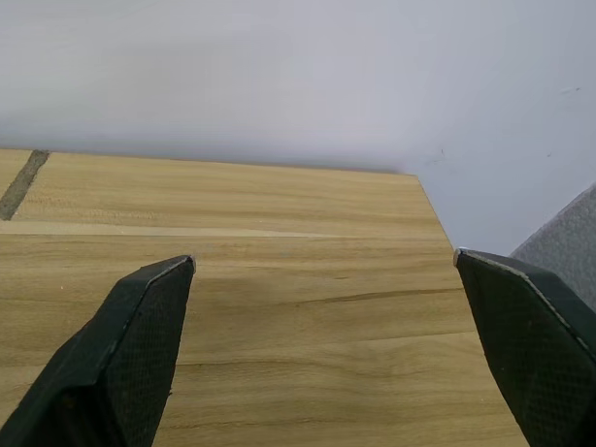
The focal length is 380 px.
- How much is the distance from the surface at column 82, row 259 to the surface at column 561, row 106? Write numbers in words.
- Thirty centimetres
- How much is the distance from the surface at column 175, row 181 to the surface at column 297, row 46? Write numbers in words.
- Nine centimetres
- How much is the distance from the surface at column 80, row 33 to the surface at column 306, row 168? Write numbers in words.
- Thirteen centimetres
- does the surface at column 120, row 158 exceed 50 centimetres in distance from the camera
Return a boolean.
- False
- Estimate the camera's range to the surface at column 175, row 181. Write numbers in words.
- Twenty centimetres
